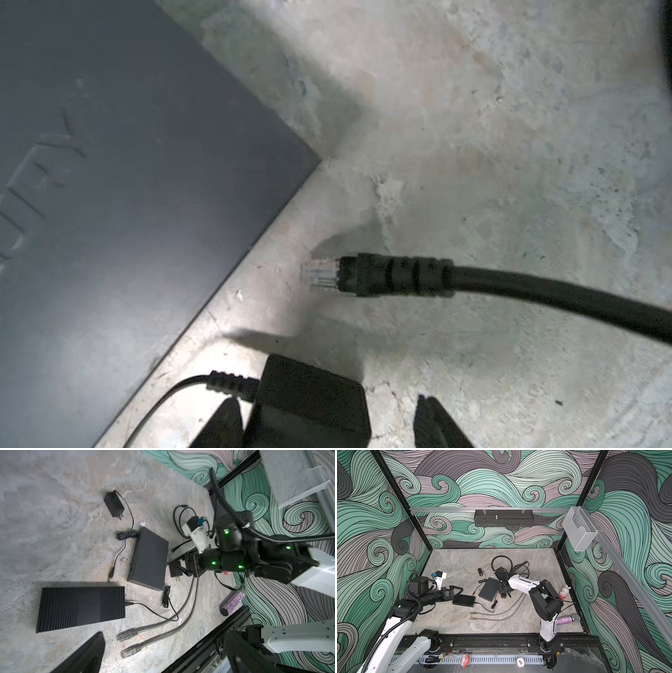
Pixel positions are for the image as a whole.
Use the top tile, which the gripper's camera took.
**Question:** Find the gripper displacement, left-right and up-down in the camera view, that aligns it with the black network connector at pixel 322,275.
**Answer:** That's 0.0 cm left and 2.2 cm up.

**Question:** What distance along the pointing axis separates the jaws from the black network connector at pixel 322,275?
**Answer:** 3.0 cm or so.

